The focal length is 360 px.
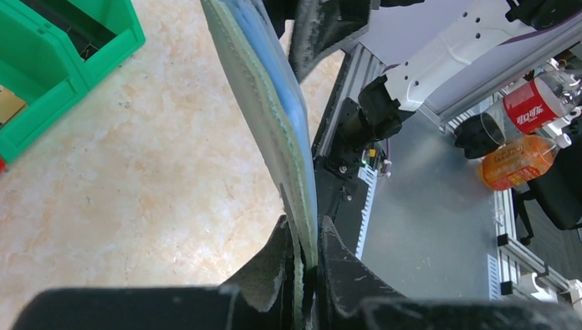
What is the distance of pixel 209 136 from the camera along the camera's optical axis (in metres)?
0.532

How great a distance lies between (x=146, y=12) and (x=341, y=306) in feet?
2.023

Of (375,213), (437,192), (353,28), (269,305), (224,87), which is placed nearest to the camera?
(269,305)

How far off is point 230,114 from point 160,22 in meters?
0.180

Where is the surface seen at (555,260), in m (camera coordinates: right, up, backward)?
(2.224, -0.795, -2.881)

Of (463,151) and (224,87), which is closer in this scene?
(224,87)

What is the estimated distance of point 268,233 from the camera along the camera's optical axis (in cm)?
51.2

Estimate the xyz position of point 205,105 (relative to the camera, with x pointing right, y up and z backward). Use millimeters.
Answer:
(-128, 89, -552)

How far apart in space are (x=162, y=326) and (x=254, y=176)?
512mm

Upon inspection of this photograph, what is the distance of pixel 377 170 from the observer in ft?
2.302

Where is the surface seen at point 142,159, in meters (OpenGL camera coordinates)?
(-0.186, 0.007, -0.462)

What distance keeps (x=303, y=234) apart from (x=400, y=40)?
84.6 cm

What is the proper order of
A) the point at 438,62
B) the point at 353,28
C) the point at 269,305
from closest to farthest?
the point at 269,305 → the point at 353,28 → the point at 438,62

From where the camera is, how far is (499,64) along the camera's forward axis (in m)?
0.804

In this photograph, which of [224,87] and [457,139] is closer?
[224,87]

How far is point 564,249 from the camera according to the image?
3088 mm

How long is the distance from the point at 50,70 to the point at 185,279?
0.907ft

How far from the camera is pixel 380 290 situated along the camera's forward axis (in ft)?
0.249

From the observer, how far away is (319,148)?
25.23 inches

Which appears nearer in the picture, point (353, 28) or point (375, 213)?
point (353, 28)

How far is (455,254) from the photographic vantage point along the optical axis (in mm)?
721

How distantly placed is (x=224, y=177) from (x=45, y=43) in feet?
0.818

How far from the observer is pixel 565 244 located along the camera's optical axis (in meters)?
3.155
